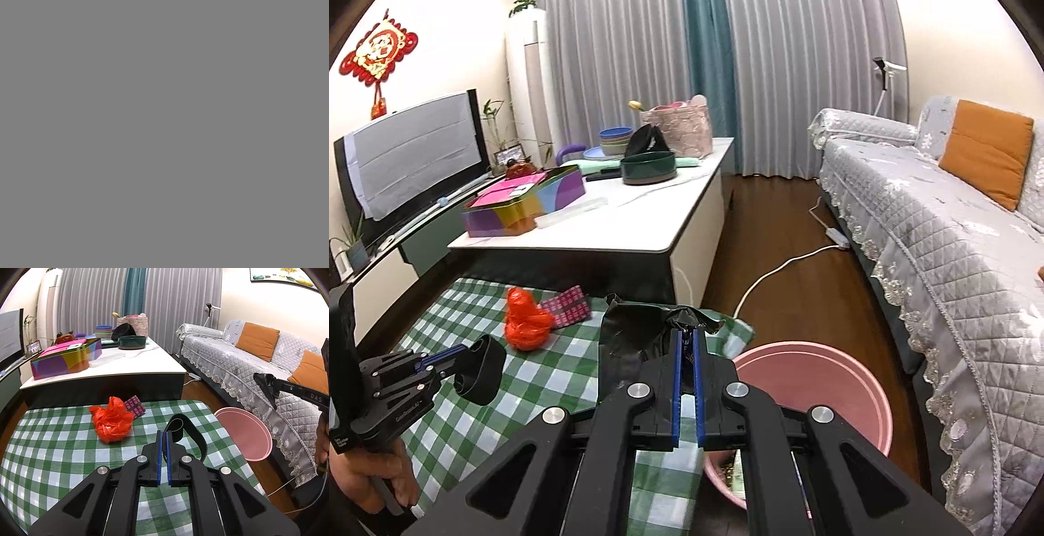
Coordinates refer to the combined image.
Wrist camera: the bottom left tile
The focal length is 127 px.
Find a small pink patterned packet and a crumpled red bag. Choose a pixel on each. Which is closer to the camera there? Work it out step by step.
Small pink patterned packet: at (135, 406), depth ≈ 32.4 cm
Crumpled red bag: at (112, 421), depth ≈ 23.2 cm
Comparison: 23.2 < 32.4
Closer: crumpled red bag
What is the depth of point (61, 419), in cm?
27.7
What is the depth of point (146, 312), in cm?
166.6
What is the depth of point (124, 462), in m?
0.21
